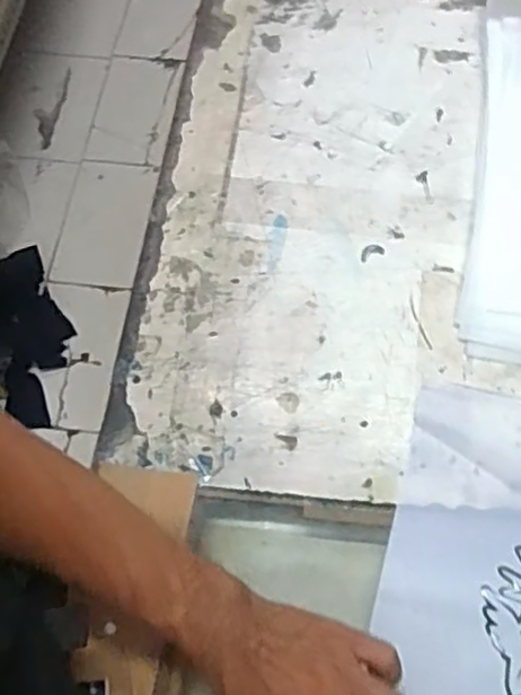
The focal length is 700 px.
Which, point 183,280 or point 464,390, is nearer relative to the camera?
point 464,390

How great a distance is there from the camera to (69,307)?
57.79 inches

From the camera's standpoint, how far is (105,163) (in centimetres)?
158.6

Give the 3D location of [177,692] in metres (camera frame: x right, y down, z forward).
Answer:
(-0.054, 0.236, 0.514)

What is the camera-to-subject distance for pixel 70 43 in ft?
5.503

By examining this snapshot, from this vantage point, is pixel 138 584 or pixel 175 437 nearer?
pixel 138 584

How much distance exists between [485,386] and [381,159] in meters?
0.229

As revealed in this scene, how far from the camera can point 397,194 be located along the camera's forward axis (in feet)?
2.018

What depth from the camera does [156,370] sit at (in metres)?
0.587

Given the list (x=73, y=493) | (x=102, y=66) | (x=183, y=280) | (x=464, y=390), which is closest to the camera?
(x=73, y=493)

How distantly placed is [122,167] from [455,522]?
4.137 ft

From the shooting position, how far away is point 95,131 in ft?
5.320

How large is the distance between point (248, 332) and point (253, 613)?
0.718ft

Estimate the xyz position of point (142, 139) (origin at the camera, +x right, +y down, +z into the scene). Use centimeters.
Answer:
(-26.3, -47.8, 160.6)

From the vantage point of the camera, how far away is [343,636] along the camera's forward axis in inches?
17.75

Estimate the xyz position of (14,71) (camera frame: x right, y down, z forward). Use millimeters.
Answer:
(-562, -642, 1650)

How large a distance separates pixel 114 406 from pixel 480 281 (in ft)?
1.044

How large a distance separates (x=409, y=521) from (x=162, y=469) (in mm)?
191

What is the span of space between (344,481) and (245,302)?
0.169 m

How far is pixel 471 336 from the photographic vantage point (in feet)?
1.847

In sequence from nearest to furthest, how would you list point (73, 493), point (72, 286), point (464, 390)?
point (73, 493), point (464, 390), point (72, 286)

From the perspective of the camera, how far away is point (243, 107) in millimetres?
660

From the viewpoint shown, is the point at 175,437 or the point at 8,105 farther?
the point at 8,105
